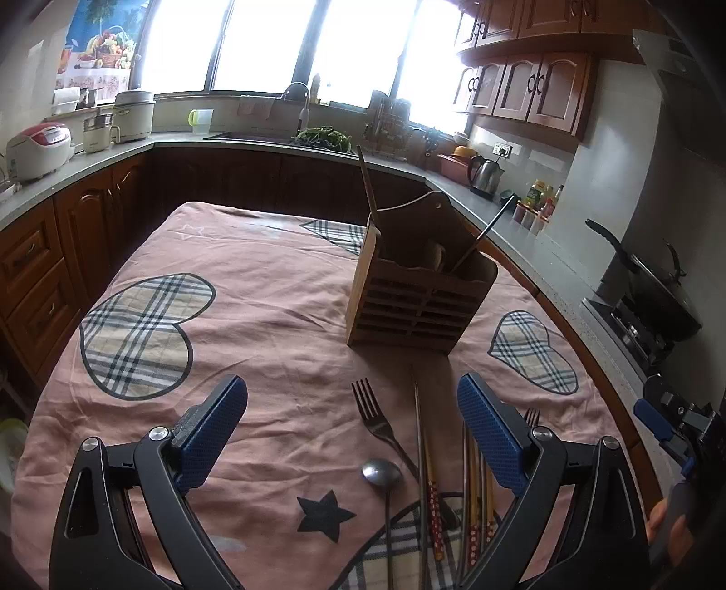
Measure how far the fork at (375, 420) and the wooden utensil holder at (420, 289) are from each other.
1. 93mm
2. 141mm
2

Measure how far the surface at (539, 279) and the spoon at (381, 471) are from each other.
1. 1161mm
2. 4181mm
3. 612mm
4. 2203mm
3

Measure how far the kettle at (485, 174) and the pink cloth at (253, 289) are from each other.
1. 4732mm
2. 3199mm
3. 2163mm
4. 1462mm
4

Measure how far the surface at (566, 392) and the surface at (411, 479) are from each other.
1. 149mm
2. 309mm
2

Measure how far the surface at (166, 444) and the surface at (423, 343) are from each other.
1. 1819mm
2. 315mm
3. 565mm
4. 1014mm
2

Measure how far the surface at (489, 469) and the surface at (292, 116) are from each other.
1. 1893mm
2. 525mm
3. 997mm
1

